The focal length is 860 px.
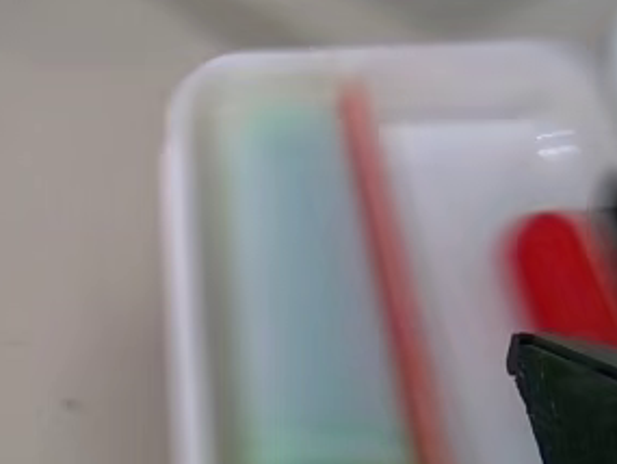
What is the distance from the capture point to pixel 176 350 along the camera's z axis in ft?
0.517

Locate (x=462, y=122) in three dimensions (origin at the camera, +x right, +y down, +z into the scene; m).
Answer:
(0.031, -0.023, 0.188)

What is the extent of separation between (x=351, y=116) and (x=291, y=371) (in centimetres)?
5.6

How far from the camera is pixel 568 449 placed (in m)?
0.095

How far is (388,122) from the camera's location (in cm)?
18.6

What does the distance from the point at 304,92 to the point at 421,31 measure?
0.051 m

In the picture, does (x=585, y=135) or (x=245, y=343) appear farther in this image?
(x=585, y=135)

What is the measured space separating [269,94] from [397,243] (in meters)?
0.040

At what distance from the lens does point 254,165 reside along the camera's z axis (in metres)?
0.175

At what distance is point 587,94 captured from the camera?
0.600 feet

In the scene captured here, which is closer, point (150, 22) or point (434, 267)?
point (434, 267)

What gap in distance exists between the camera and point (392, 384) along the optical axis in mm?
148

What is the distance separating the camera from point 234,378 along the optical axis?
14.9cm

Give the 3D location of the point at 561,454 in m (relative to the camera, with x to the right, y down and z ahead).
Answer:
(0.027, 0.024, 0.096)

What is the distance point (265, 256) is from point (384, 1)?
0.088 m

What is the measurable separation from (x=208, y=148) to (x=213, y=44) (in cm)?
4.1

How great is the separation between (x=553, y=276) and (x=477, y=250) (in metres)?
0.019

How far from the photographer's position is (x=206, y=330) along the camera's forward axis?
0.155 meters

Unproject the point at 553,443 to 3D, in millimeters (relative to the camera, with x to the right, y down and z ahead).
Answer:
(27, 24, 99)

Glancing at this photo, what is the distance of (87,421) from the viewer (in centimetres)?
14.8
